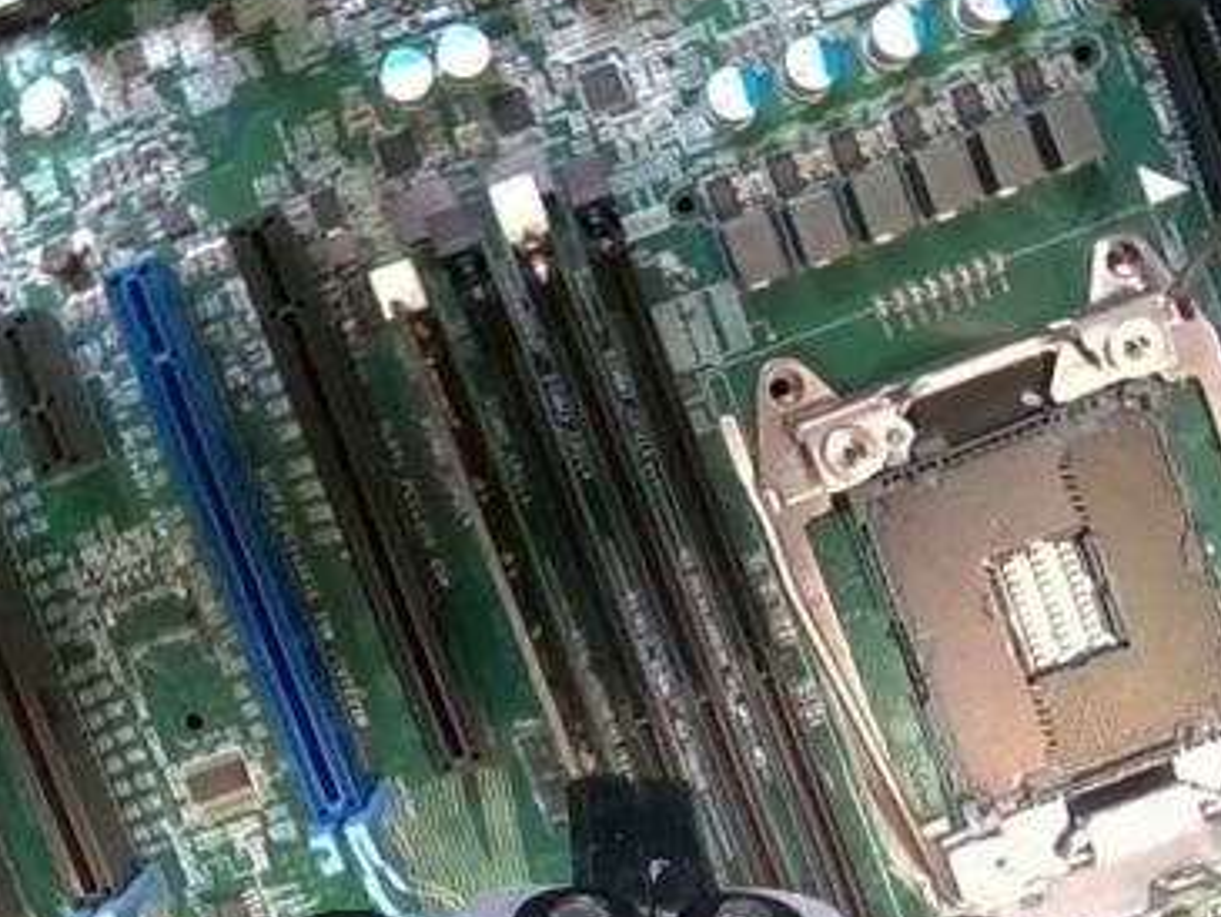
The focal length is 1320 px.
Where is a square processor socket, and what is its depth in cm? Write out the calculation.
Pixel: (1062, 627)
Edges: (1000, 436), (1117, 774)
Size in the image = √((1117 − 1000)² + (774 − 436)²) = 358 px
True size ≈ 5.7 cm
Depth = focal length × true size ÷ size in the image = 1320 × 5.7 ÷ 358 = 21.0 cm
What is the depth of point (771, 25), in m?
0.205
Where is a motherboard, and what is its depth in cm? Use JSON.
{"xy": [118, 493], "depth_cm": 21.1}
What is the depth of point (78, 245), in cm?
20.8
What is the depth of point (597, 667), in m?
0.208
